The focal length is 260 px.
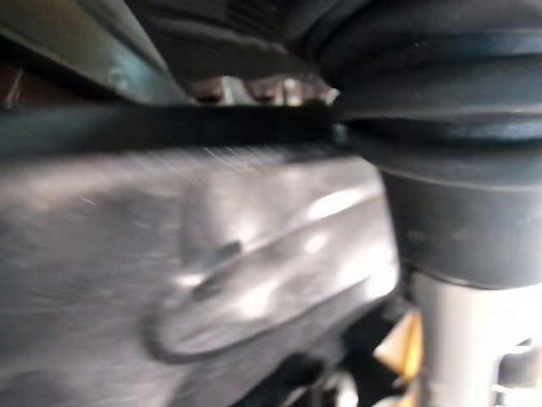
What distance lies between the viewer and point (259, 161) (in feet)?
0.328

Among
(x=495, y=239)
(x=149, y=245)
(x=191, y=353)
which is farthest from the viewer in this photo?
(x=191, y=353)

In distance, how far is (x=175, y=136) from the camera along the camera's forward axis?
0.246ft

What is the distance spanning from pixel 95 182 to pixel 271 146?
0.050 m

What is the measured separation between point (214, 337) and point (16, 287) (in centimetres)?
8.2

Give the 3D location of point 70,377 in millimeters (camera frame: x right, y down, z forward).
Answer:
(-61, 48, 74)

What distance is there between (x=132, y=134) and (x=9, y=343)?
0.196ft

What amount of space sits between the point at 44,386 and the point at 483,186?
0.397ft

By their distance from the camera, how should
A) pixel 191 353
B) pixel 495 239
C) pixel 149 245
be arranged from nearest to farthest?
pixel 495 239, pixel 149 245, pixel 191 353

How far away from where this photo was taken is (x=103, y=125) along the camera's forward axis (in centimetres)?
6.4

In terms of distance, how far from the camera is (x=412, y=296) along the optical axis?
89 millimetres

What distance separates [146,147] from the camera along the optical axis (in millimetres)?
71

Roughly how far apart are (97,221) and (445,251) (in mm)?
96

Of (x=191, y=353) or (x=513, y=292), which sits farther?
(x=191, y=353)

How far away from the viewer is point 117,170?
2.69 inches

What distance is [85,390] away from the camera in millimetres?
79

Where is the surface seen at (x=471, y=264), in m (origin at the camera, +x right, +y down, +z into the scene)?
(0.053, 0.014, 0.070)

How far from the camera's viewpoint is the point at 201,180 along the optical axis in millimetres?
94

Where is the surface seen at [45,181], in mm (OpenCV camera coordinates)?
(-56, -8, 61)

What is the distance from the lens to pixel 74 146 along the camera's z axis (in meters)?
0.062

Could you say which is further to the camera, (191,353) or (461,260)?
(191,353)

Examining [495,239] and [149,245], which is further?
[149,245]
